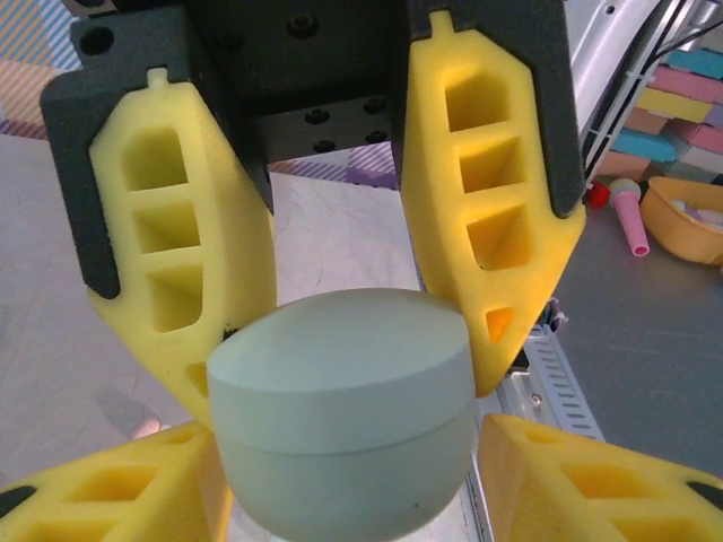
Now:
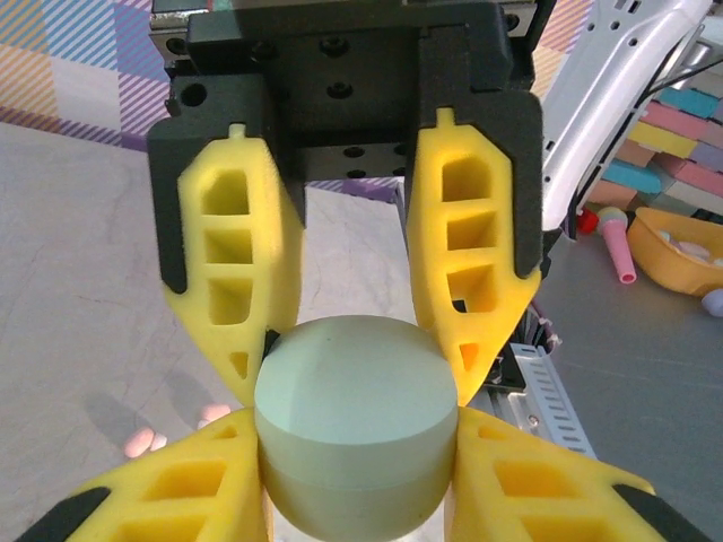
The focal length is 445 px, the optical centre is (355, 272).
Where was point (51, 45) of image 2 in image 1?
[54, 58]
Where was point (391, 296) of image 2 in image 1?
[394, 282]
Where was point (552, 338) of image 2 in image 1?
[559, 315]
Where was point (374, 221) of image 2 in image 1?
[378, 209]
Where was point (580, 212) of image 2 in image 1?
[590, 186]
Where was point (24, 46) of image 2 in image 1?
[28, 60]
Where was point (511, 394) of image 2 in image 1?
[514, 374]
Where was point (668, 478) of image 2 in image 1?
[677, 451]
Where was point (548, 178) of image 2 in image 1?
hidden
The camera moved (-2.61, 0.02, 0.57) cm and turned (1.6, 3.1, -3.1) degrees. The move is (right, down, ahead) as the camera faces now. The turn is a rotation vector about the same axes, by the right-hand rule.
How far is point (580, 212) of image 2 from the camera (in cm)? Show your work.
Match in image 1: (590, 186)
Lens distortion: small
Corrected for the turn = (590, 186) rotated by (-1.6, -3.1, 3.1) degrees = (563, 213)
Shift in x = 563 - 580 = -17 px
Pixels from centre = 563 - 355 = 208 px
Depth = (focal length · move right - pixels from centre · move ahead) / shift = (445 · (-2.61) - 208 · 0.57) / (-17) = (-1161.45 - 118.56) / (-17) = -1280.01 / (-17) = 75.3 cm
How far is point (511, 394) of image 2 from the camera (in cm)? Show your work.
Match in image 1: (514, 374)
Lens distortion: small
Corrected for the turn = (514, 374) rotated by (-1.6, -3.1, 3.1) degrees = (482, 393)
Shift in x = 482 - 511 = -29 px
Pixels from centre = 482 - 355 = 127 px
Depth = (focal length · move right - pixels from centre · move ahead) / shift = (445 · (-2.61) - 127 · 0.57) / (-29) = (-1161.45 - 72.39) / (-29) = -1233.84 / (-29) = 42.5 cm
